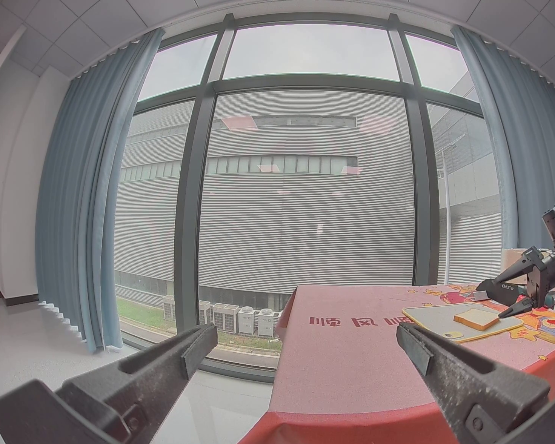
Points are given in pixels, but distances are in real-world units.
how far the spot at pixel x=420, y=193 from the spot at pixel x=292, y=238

83.3 centimetres

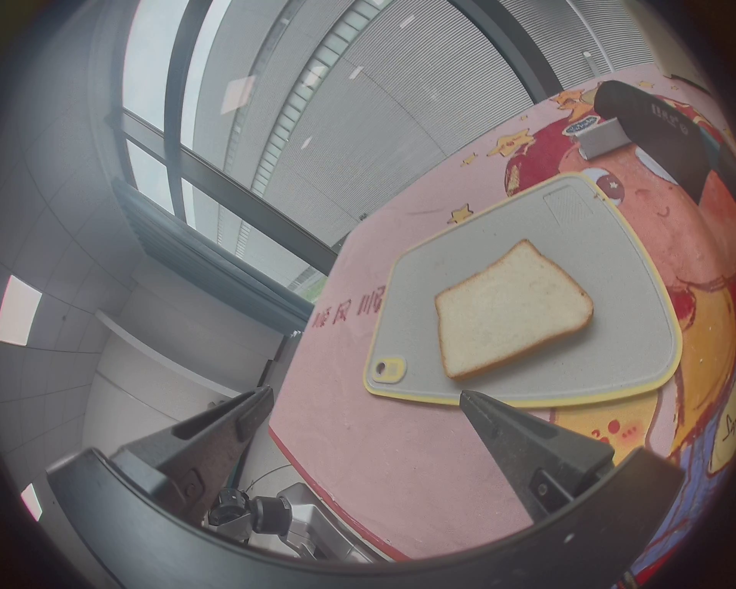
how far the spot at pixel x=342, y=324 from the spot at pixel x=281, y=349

320.9 centimetres

